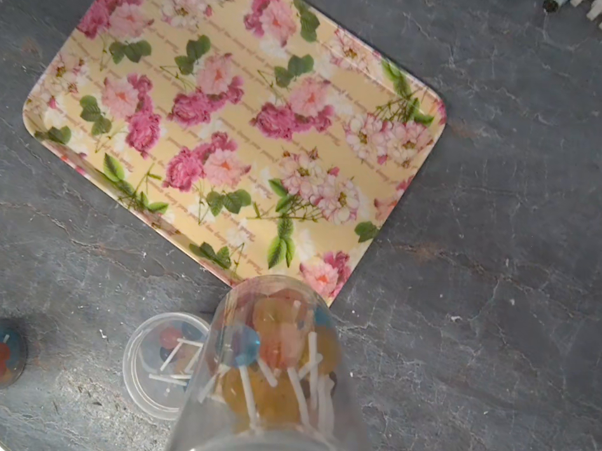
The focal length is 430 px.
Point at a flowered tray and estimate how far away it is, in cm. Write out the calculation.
Position in the image: (224, 108)
Edges: (83, 16), (382, 222)
Apparent size = sqrt((382 - 83)^2 + (222 - 16)^2) = 363 px
True size ≈ 29.7 cm
Depth = focal length * true size / apparent size = 430 * 29.7 / 363 = 35.2 cm
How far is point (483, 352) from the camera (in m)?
0.342
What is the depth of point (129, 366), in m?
0.234
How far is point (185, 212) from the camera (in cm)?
35.6
